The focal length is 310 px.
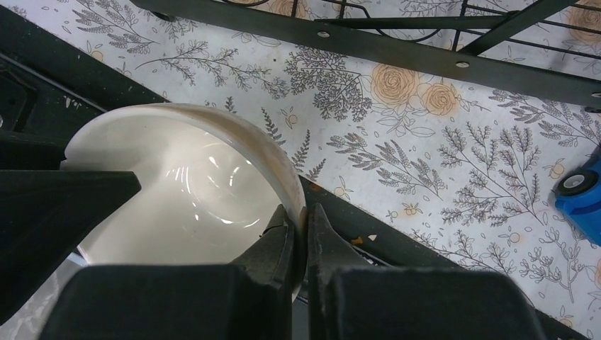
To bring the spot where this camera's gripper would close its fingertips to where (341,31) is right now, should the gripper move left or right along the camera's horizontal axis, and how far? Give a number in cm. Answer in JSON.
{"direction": "right", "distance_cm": 2.4}

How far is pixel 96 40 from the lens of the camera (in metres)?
0.255

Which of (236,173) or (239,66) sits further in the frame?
(239,66)

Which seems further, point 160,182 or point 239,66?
point 239,66

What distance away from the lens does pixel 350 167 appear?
0.262 metres

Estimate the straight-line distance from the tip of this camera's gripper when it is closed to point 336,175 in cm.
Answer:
11.8

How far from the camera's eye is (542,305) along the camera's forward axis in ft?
0.887

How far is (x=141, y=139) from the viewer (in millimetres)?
141

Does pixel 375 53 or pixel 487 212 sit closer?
pixel 375 53

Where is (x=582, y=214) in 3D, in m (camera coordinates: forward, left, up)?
(0.237, -0.218, -0.032)

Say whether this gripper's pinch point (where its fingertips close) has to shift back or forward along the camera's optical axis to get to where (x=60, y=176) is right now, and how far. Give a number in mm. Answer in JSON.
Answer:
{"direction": "back", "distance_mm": 34}

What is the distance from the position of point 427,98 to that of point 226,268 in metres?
0.261

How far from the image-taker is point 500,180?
26.2 cm

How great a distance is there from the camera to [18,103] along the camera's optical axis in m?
0.253

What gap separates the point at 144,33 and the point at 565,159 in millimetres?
374

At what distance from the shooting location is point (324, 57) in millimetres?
256

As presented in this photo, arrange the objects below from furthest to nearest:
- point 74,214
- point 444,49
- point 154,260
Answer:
point 444,49 > point 154,260 > point 74,214

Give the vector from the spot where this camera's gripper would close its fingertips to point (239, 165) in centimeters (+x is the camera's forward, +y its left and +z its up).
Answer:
(2.2, 3.5, 2.3)

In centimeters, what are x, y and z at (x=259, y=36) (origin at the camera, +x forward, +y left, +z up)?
(25.4, 3.6, 11.4)

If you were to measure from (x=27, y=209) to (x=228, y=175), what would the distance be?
0.088 metres

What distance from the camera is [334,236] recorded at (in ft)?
0.333

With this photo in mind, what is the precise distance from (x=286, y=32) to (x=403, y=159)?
0.455 ft

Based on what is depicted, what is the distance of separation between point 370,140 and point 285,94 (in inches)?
3.19

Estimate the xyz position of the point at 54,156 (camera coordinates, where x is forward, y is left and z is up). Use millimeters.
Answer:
(130, 107, 7)

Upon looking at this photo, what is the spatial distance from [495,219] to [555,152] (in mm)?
76

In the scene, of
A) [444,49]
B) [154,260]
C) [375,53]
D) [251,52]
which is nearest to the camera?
[154,260]

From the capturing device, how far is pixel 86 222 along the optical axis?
0.443 feet
